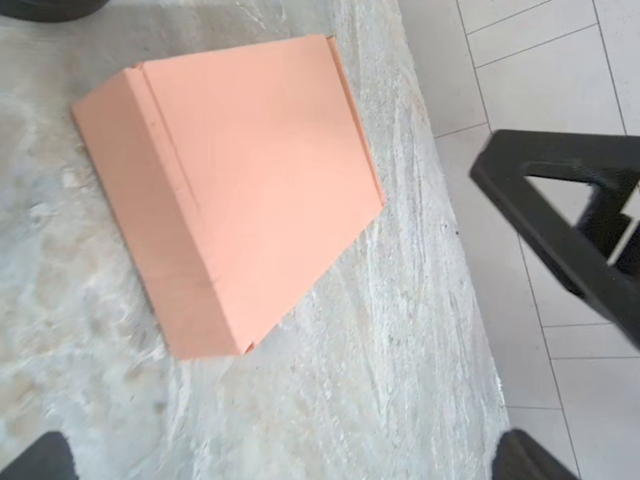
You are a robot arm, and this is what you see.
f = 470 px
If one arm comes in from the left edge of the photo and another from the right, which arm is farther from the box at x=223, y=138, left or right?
right

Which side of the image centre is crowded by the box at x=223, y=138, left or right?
left

